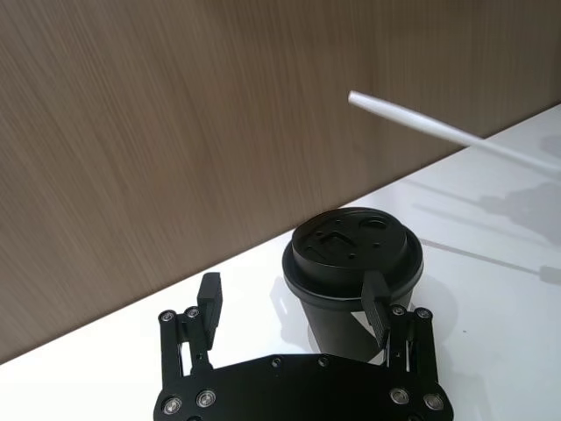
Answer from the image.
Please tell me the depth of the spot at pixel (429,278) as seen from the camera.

31.6 cm

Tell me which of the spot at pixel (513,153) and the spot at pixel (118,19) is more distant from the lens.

the spot at pixel (513,153)

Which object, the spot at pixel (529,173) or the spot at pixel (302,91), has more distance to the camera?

the spot at pixel (529,173)

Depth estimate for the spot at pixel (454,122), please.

49.9 cm

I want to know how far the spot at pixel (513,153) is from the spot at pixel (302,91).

33.2 cm

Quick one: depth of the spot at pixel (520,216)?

36.7 cm

